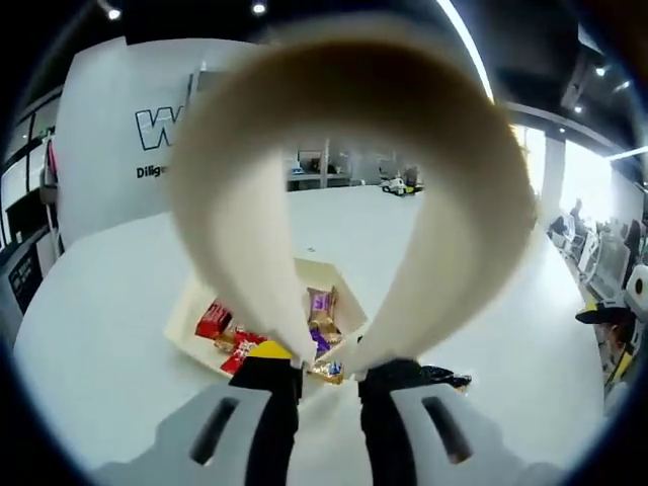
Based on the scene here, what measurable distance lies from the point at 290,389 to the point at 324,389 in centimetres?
11.1

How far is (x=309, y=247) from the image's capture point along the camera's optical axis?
1.326 feet

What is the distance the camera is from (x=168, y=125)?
1468 millimetres

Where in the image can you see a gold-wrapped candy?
(326, 371)

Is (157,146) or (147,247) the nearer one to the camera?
(147,247)

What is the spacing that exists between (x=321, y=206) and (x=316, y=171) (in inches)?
77.32

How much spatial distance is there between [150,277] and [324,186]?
2.210 metres

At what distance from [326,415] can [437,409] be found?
121 mm

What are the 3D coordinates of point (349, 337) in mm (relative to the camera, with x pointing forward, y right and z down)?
(163, 17, 77)

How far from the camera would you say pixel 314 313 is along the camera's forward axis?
7.95 inches

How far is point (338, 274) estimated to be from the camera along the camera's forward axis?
25.1 cm

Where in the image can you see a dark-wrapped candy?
(444, 380)

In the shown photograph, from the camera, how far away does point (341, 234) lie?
480mm

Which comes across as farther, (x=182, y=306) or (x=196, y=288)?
(x=196, y=288)

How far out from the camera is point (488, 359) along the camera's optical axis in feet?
0.525

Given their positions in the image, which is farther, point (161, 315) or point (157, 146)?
point (157, 146)

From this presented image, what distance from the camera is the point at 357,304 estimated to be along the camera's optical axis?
20.1cm

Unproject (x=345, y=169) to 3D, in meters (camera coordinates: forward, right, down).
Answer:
(2.652, 0.221, -0.957)

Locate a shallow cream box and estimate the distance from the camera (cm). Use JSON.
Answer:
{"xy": [349, 293], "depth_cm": 22.0}

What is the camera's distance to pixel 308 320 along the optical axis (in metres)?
0.200
